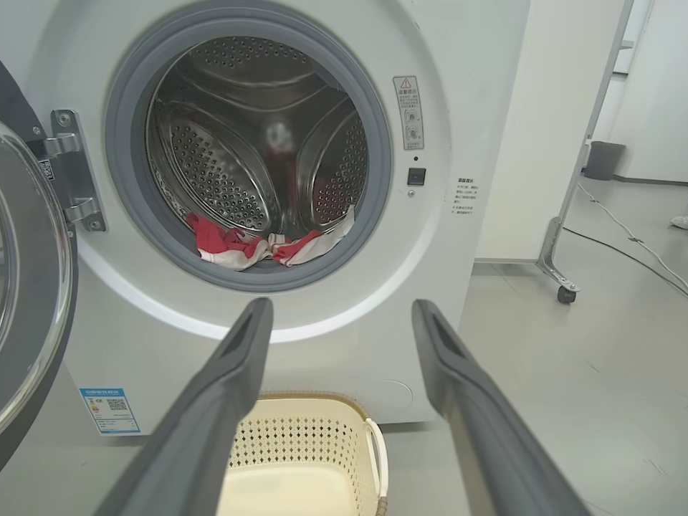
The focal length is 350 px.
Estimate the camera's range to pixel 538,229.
Maybe 1217 millimetres.
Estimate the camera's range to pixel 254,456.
Maybe 567 millimetres.
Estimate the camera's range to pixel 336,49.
Maybe 382 millimetres.
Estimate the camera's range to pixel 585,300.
Maybe 1188 millimetres.
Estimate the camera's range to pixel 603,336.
Maybe 991 millimetres.
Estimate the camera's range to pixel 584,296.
Maybe 1207 millimetres.
